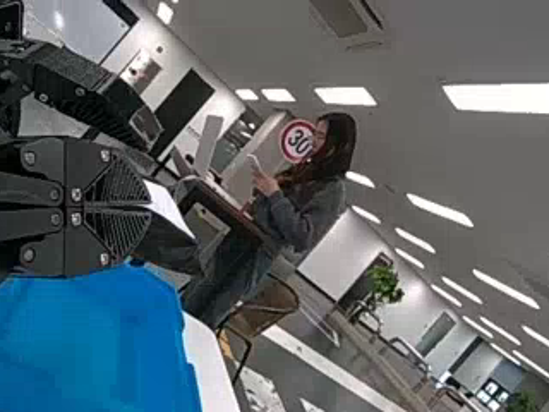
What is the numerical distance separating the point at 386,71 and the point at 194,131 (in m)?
4.02

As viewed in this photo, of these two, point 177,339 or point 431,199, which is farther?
point 431,199

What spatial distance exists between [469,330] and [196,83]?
245.62 inches

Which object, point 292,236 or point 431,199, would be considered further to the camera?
point 431,199

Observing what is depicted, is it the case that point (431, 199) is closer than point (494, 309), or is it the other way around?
point (431, 199)

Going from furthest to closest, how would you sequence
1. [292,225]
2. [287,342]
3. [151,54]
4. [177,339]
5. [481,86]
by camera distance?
[151,54], [287,342], [481,86], [292,225], [177,339]

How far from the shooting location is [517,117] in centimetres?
275.4

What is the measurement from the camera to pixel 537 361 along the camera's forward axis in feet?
19.43

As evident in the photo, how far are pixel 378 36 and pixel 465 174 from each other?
1792mm

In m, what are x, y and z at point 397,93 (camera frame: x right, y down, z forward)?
(1.149, -1.057, 3.510)

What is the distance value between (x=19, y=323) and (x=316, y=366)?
12.827ft

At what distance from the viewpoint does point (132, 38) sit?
235.74 inches

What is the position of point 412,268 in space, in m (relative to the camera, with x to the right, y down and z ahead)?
(2.496, 1.135, 6.793)

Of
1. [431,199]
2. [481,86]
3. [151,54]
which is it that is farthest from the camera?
[151,54]

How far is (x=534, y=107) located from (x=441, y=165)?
172.1 centimetres

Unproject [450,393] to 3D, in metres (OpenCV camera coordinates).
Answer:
(2.734, 2.929, 5.827)

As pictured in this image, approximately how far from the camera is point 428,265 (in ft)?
22.23

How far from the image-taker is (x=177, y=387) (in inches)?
17.37

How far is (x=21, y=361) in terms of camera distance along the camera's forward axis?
0.939ft

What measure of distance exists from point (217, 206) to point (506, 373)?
6463 millimetres

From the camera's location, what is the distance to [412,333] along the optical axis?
6.42 m

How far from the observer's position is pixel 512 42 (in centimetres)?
221.7

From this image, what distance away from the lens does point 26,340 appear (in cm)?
40.8
